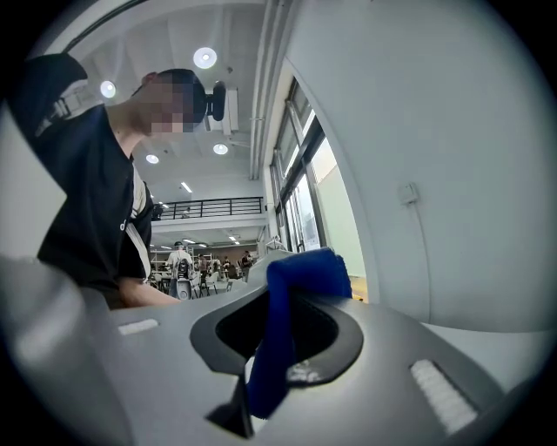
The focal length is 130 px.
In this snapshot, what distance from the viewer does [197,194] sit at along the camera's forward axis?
4974 millimetres

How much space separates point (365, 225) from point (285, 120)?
356.0 cm

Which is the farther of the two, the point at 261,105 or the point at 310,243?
the point at 261,105

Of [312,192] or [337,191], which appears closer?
[337,191]

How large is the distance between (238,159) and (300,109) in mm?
4110

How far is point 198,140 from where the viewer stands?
12.918ft

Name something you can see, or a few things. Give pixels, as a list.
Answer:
- cloth (298,278)

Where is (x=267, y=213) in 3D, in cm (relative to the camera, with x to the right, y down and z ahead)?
(-45.8, -27.4, 437.2)

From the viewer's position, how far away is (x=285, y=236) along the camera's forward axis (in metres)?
3.529

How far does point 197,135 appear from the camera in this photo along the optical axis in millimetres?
3731

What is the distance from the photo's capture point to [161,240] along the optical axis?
5098 mm

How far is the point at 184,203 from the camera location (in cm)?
485.9

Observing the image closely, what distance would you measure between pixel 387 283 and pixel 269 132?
4.140 metres

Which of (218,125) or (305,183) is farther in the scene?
(218,125)

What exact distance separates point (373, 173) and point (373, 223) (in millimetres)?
277

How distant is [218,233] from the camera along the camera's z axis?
18.534 ft

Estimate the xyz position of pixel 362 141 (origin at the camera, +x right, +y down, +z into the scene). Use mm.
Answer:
(484, -481, 645)

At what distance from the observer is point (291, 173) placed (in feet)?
8.050
